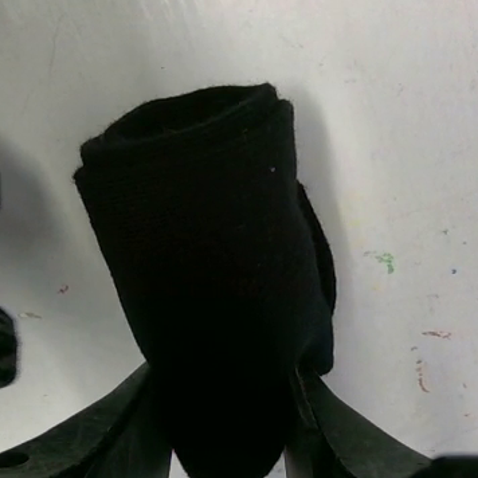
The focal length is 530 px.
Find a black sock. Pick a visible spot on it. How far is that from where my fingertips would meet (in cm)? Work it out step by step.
Where the fingertips would meet: pixel (228, 361), depth ≈ 14.9 cm
Black sock: pixel (211, 236), depth ≈ 9.9 cm
Ahead = object depth - fingertip depth = 9.9 - 14.9 = -5.0 cm
Right of the fingertips ≈ -0.1 cm
Down from the fingertips ≈ -2.9 cm
Straight-line distance = √(ahead² + right² + down²) = √((-5.0)² + (-0.1)² + (-2.9)²) = 5.8 cm
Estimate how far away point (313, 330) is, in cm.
12.8
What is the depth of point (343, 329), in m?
0.163
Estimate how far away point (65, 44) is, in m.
0.127
